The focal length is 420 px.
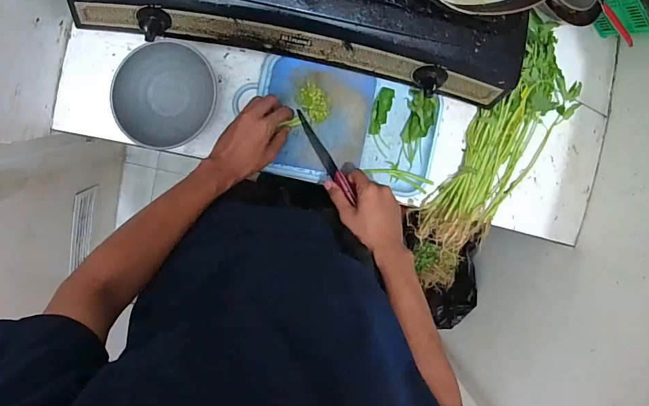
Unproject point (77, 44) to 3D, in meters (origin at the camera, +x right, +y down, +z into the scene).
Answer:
(-0.414, -0.275, 0.591)

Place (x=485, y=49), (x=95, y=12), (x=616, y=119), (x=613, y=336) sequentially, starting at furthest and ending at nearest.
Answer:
(x=616, y=119) → (x=613, y=336) → (x=485, y=49) → (x=95, y=12)

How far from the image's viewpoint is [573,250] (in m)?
0.849

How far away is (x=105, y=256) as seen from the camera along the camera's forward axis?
38.4cm

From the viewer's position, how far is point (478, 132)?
0.719 meters

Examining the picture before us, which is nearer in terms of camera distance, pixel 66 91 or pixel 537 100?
pixel 66 91

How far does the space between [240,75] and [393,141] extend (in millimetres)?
279

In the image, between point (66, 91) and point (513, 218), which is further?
point (513, 218)

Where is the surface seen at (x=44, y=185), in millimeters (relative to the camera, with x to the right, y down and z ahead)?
(-636, -44, 809)

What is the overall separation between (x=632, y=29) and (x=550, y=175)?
1.234 feet

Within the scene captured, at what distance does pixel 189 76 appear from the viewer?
0.625 meters

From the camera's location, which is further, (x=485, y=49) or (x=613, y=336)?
(x=613, y=336)

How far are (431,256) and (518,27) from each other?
0.779 meters

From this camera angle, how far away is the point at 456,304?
3.962 ft

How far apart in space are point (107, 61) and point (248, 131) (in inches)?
11.54

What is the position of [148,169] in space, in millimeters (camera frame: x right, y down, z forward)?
(-673, -134, 1517)

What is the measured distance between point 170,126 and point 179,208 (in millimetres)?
226

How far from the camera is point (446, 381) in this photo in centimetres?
46.4

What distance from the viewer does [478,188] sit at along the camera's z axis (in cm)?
74.9

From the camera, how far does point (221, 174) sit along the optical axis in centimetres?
55.3

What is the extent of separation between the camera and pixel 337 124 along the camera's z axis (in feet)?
2.188

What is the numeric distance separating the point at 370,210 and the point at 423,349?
203 mm

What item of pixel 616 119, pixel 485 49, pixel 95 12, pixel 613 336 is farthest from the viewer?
pixel 616 119
